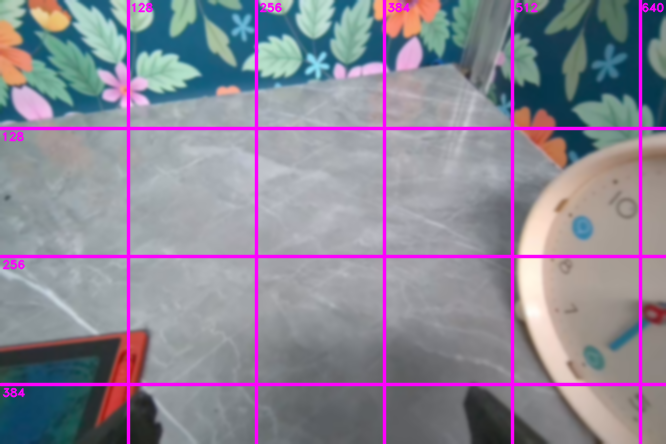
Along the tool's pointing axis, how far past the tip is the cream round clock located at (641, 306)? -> 2.0 inches
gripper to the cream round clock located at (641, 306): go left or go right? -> right
